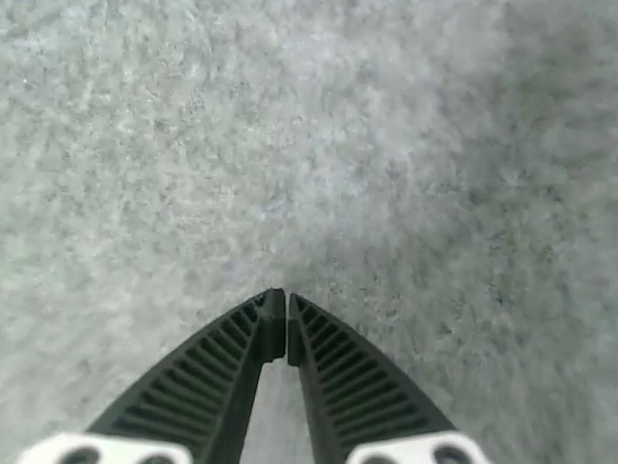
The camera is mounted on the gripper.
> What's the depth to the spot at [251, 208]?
Approximately 5.8 in.
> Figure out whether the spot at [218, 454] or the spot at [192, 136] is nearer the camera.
The spot at [218, 454] is closer.
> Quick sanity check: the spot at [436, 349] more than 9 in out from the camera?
Nope
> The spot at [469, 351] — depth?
5.4 in.
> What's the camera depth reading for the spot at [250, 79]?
Approximately 6.0 in.
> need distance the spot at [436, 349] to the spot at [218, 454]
3.1 in or so.
